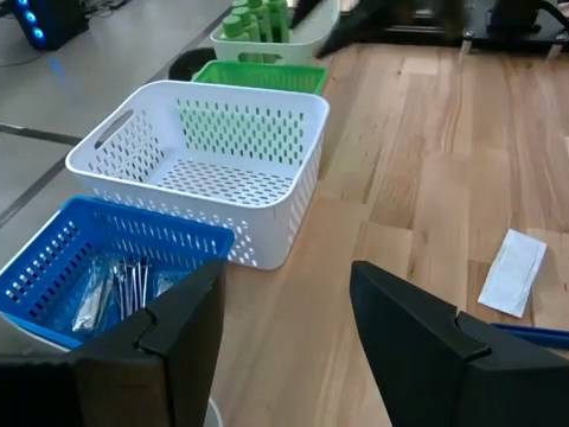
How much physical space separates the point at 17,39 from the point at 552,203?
3979 millimetres

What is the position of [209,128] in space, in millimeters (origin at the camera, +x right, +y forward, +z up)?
(-80, 401, 89)

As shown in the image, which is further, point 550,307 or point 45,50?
point 45,50

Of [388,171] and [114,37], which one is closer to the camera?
[388,171]

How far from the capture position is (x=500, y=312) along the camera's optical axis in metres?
0.284

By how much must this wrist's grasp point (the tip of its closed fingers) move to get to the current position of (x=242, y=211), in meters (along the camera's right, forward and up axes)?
(-0.031, 0.148, 0.021)

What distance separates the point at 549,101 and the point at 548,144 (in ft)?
0.287

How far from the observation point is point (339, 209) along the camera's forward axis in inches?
14.38

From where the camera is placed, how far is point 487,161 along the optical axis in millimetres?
400

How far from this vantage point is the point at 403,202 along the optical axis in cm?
36.7

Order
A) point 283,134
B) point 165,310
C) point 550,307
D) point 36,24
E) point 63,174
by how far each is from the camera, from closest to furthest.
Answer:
1. point 165,310
2. point 550,307
3. point 283,134
4. point 63,174
5. point 36,24

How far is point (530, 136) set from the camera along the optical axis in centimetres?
42.3

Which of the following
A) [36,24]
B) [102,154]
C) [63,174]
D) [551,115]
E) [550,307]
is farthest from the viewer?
[36,24]

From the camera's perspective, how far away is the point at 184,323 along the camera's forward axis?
6.7cm

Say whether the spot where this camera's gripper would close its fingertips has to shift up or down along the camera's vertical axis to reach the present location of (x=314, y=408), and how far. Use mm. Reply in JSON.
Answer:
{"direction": "down", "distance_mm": 104}

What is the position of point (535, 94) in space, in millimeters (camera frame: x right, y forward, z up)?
(299, 479, 143)

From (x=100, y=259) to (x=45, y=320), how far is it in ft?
0.215

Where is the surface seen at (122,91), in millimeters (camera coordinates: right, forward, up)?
(-1029, 2364, 772)

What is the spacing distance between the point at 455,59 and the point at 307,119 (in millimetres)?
322

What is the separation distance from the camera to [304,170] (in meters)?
0.287

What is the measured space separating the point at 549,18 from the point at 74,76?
281.3 centimetres

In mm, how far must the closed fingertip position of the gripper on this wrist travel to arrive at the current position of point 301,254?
221

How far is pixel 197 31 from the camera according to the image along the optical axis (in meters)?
3.000

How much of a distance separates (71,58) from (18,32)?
0.938 meters

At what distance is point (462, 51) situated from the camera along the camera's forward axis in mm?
564

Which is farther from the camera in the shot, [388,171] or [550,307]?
[388,171]

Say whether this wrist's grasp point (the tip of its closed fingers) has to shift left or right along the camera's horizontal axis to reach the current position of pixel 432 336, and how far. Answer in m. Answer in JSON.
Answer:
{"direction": "right", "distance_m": 0.024}
